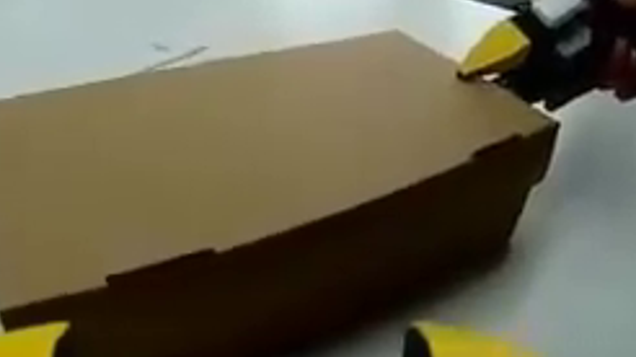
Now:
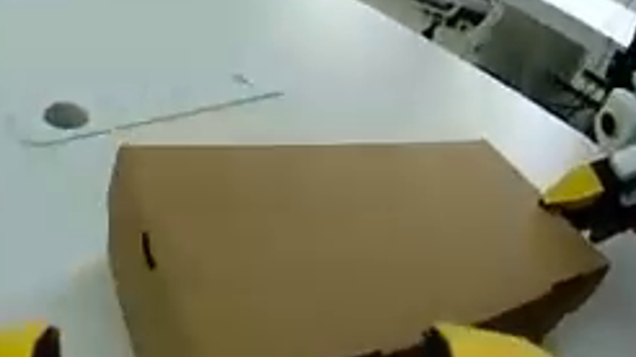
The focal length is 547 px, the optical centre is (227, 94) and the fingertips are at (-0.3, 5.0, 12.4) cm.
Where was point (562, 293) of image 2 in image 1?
[497, 164]
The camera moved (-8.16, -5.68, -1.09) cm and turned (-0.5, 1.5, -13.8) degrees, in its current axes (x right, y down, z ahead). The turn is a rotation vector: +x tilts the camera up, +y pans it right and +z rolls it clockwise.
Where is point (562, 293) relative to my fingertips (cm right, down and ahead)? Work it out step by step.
In image 1: (497, 164)
Lens distortion: too large to triangulate
Estimated depth: about 27.2 cm
Right of the camera: about 20.4 cm
Down from the camera: about 12.1 cm
Offset = (right, down, depth) - fingertips = (20.4, 12.1, 27.2) - (-0.3, 5.0, 12.4) = (20.7, 7.1, 14.8) cm
Between the fingers? no
